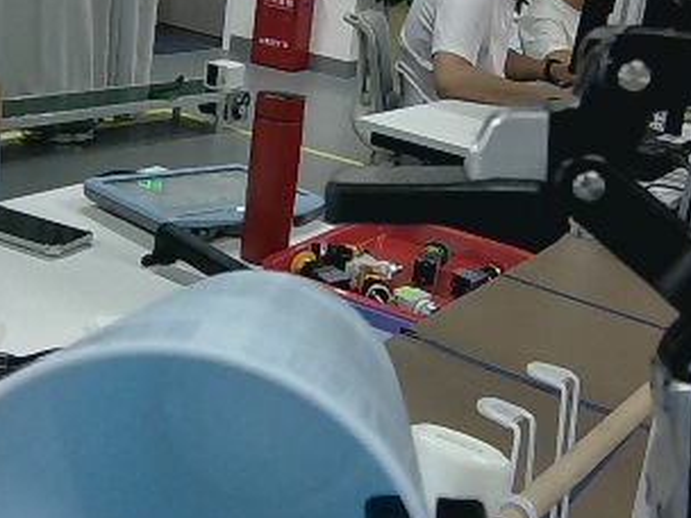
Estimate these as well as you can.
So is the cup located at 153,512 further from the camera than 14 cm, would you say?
yes
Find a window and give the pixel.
I can't tell, because I don't see any window.
